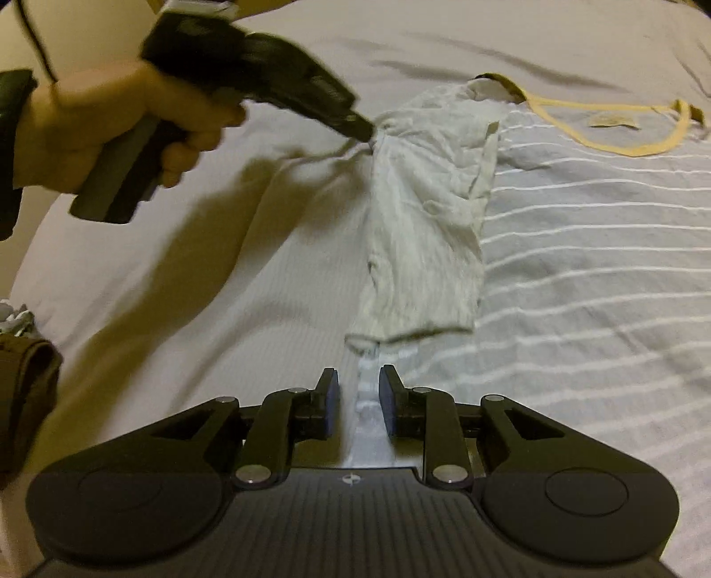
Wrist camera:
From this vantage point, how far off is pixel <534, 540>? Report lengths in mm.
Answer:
35
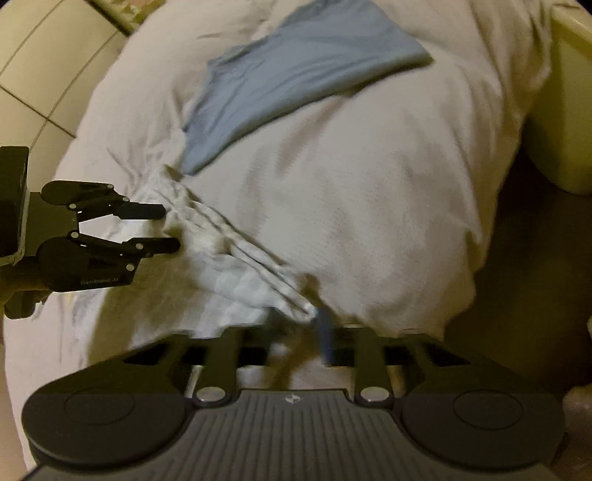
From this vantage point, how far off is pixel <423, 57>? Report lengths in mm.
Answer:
213
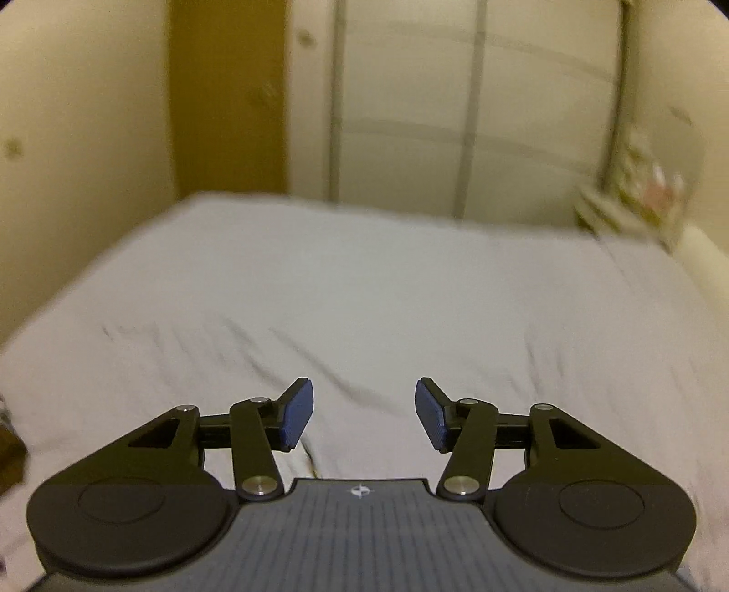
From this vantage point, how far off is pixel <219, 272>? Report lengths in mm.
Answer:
720
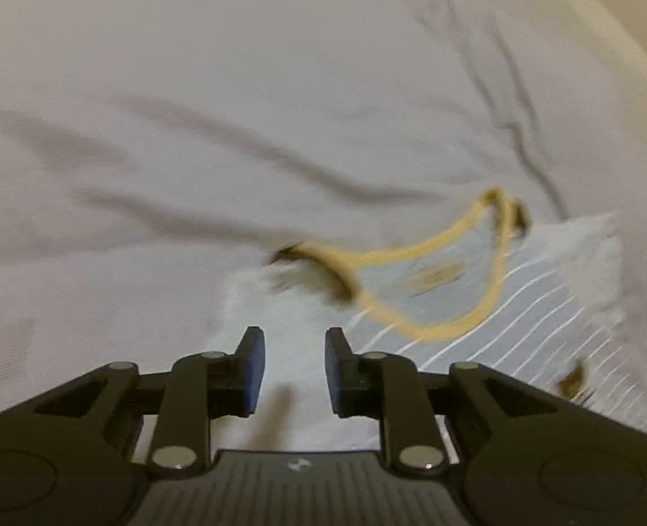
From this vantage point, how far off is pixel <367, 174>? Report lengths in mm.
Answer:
356
